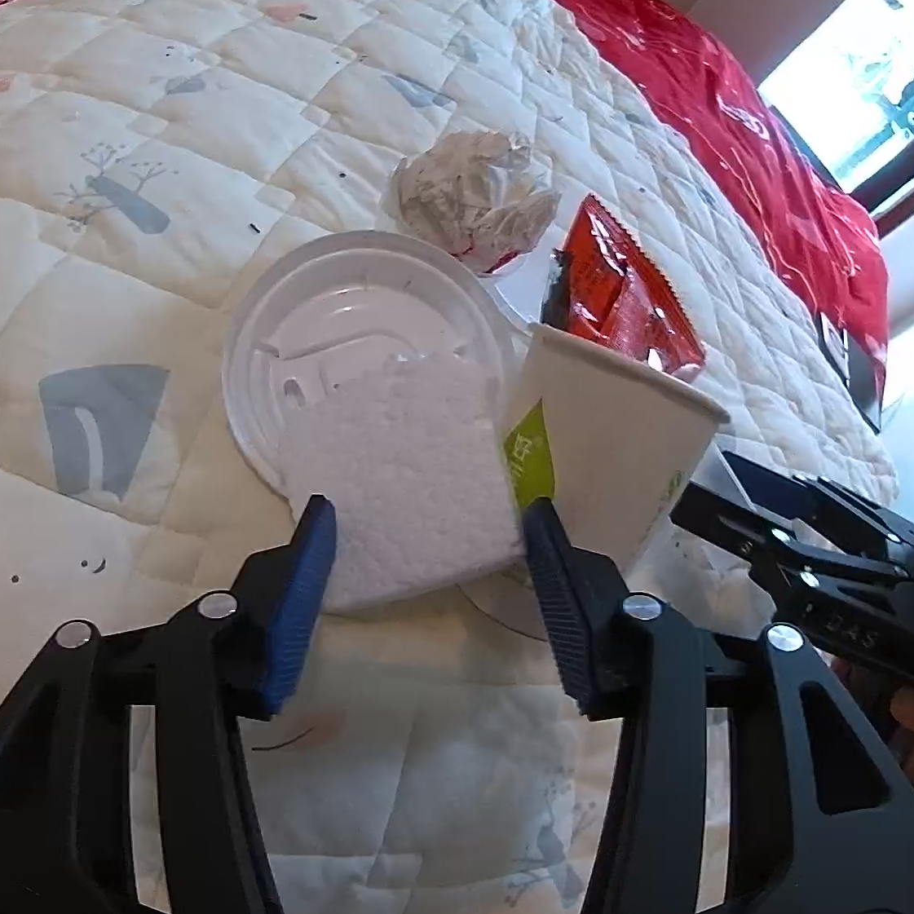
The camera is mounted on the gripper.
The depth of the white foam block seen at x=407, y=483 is 12 centimeters.
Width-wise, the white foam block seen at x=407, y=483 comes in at 6 centimeters.
